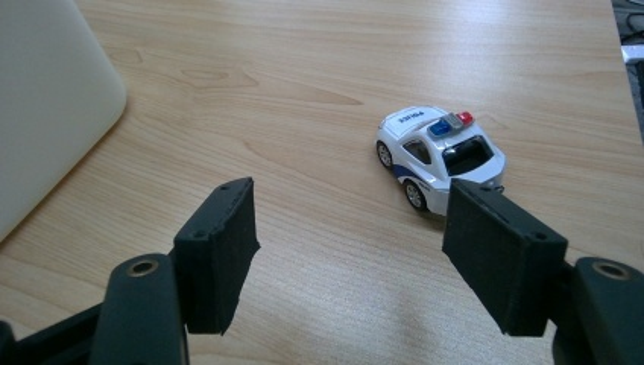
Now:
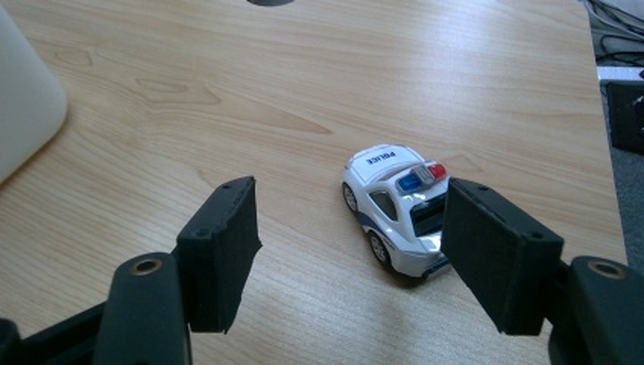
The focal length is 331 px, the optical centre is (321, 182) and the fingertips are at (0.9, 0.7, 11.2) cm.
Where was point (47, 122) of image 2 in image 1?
[111, 111]
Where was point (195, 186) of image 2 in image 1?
[243, 155]
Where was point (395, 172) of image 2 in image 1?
[426, 123]
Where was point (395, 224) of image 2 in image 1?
[429, 167]
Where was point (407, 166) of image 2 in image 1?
[437, 118]
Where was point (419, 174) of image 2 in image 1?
[449, 120]
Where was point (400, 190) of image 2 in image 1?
[432, 136]
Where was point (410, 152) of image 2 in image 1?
[438, 111]
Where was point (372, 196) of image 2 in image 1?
[406, 147]
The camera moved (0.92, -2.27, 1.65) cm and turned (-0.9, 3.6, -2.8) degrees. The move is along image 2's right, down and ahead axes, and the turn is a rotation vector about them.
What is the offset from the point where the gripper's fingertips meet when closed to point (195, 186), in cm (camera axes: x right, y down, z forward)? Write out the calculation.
Match in image 1: (243, 155)
Lens distortion: small
Corrected for the turn = (243, 155) rotated by (0.9, -3.6, 2.8) degrees = (222, 145)
Disparity in y = 145 - 186 = -41 px
Pixels from centre = 145 - 182 = -37 px
Depth = (focal length * move down - pixels from centre * move ahead) / disparity = (331 * (-2.27) - (-37) * 1.65) / (-41) = (-751.37 - (-61.05)) / (-41) = -690.32 / (-41) = 16.8 cm
Right of the camera = (x - centre x) * depth / focal length = (195 - 321) * 16.8 / 331 = -6.4 cm
Down from the camera = (y - centre y) * depth / focal length = (186 - 182) * 16.8 / 331 = 0.2 cm
Offset = (right, down, depth) - fingertips = (-6.4, 0.2, 16.8) - (0.9, 0.7, 11.2) = (-7.3, -0.5, 5.6) cm
Would the fingertips close on that exact spot? no
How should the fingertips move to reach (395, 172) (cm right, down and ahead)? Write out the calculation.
Match in image 1: (426, 123)
Lens distortion: small
Corrected for the turn = (426, 123) rotated by (0.9, -3.6, 2.8) degrees = (407, 123)
Disparity in y = 123 - 172 = -49 px
Pixels from centre = 123 - 182 = -59 px
Depth = (focal length * move down - pixels from centre * move ahead) / disparity = (331 * (-2.27) - (-59) * 1.65) / (-49) = (-751.37 - (-97.35)) / (-49) = -654.02 / (-49) = 13.3 cm
Right of the camera = (x - centre x) * depth / focal length = (395 - 321) * 13.3 / 331 = 3.0 cm
Down from the camera = (y - centre y) * depth / focal length = (172 - 182) * 13.3 / 331 = -0.4 cm
Offset = (right, down, depth) - fingertips = (3.0, -0.4, 13.3) - (0.9, 0.7, 11.2) = (2.1, -1.1, 2.1) cm
Would the fingertips close on that exact spot? no
